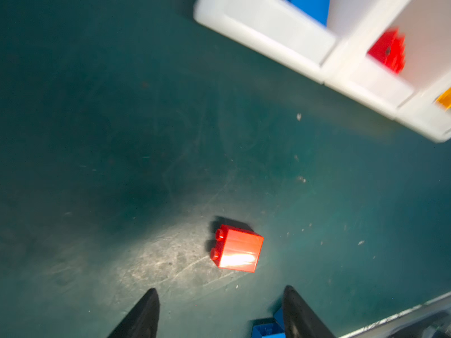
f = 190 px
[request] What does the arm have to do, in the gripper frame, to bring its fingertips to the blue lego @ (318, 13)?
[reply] 3.1 in to the right; 5.2 in up; 5.0 in forward.
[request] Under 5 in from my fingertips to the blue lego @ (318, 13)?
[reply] No.
